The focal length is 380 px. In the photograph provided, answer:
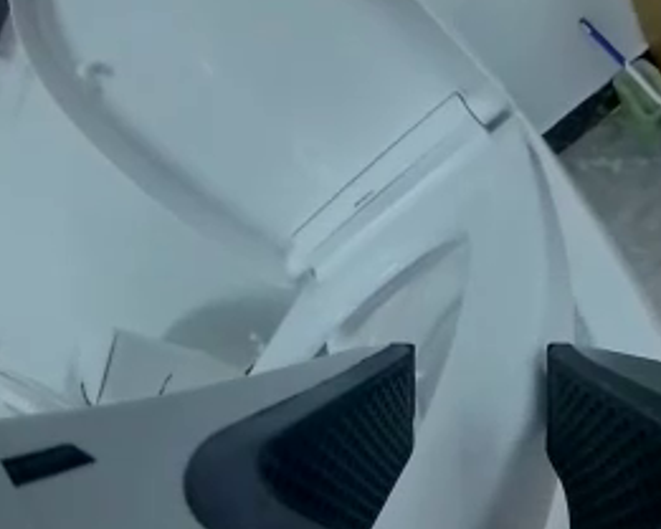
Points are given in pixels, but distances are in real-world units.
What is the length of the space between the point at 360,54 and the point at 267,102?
4.56 inches

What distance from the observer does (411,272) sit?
418 mm

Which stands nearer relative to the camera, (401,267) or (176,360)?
(401,267)

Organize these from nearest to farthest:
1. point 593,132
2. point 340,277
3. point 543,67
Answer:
point 340,277, point 543,67, point 593,132

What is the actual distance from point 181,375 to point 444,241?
0.66m

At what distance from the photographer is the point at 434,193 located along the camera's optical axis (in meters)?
0.40

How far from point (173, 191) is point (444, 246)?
32.3 cm

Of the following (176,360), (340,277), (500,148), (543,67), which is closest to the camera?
(500,148)

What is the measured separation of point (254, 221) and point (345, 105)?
20.1cm

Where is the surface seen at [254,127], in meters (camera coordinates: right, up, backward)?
(-0.091, 0.147, -0.432)

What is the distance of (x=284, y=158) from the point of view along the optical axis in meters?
0.46

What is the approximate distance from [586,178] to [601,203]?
0.246ft

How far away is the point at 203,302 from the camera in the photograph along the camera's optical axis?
3.429 ft

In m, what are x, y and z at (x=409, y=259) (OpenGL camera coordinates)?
(0.081, 0.004, -0.412)

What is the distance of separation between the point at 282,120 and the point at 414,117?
0.482 ft

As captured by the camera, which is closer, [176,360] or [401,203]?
[401,203]

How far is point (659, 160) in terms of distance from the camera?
1.715 ft

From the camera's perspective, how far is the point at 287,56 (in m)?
0.37

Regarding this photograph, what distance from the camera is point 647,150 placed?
547 mm

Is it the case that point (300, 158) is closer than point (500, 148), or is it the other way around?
point (500, 148)

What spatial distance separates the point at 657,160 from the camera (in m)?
0.53

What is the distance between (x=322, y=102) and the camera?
1.321 ft

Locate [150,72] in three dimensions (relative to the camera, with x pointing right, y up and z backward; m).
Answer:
(-0.207, 0.190, -0.398)
